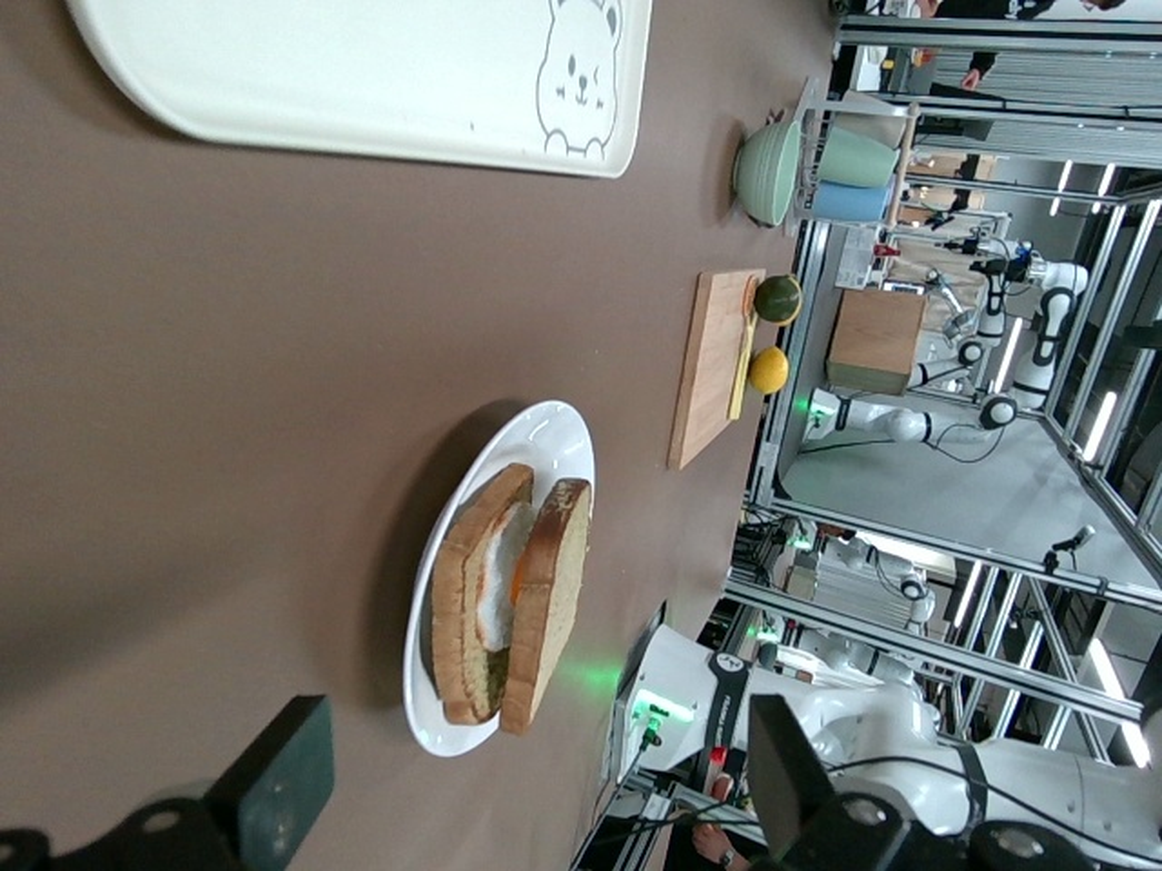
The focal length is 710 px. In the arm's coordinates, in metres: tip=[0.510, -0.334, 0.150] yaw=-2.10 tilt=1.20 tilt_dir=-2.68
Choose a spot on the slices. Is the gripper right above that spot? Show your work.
Slices: at (511, 590)
Spot straight below the gripper: (109, 531)
Offset right in the image ~ 0.152 m
Offset up in the image ~ -0.158 m
Image right, in the arm's axes = (cos(yaw), sin(yaw)) = (cos(-2.10), sin(-2.10)) = (-0.505, -0.863)
Image up, in the arm's axes = (-sin(yaw), cos(yaw)) = (0.863, -0.505)
Move = offset right * image right + offset up * image up = 0.152 * (-0.505, -0.863) + (-0.158) * (0.863, -0.505) = (-0.213, -0.051) m
New position = tip + move = (0.510, -0.334) + (-0.213, -0.051) = (0.297, -0.385) m
Length of the move = sqrt((-0.213)**2 + (-0.051)**2) = 0.219 m
Lined up (within 0.02 m)? 0.219 >= 0.02, so no
